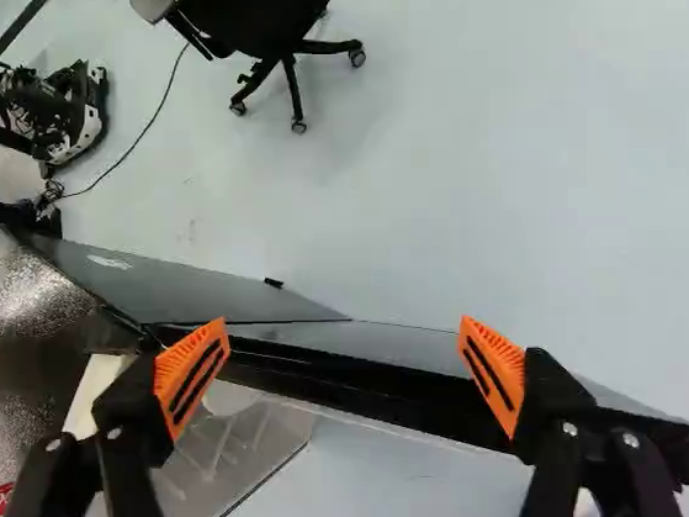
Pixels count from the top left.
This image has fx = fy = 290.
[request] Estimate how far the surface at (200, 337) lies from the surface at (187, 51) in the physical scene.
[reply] 213.9 centimetres
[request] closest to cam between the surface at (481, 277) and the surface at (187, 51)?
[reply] the surface at (481, 277)
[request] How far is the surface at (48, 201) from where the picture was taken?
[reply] 186.1 centimetres
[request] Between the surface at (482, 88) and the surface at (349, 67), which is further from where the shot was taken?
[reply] the surface at (349, 67)
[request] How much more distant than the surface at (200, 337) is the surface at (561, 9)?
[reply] 85.6 centimetres
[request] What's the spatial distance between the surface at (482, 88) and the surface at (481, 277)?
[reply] 68.4 centimetres
